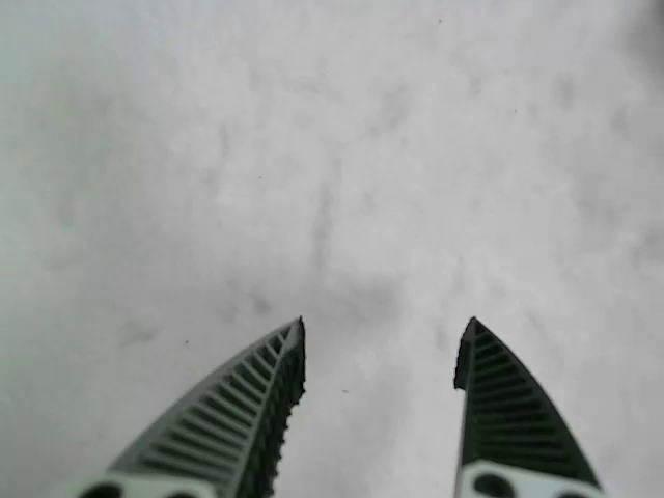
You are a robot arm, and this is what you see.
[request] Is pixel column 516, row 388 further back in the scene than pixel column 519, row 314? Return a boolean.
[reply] false
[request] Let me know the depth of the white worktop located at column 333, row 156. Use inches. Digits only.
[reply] 6.2
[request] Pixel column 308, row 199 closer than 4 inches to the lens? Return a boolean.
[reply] false
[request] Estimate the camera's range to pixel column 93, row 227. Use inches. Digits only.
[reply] 6.7
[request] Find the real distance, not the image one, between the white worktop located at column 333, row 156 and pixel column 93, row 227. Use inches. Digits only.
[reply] 3.6
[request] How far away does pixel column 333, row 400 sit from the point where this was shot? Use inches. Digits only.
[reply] 6.1
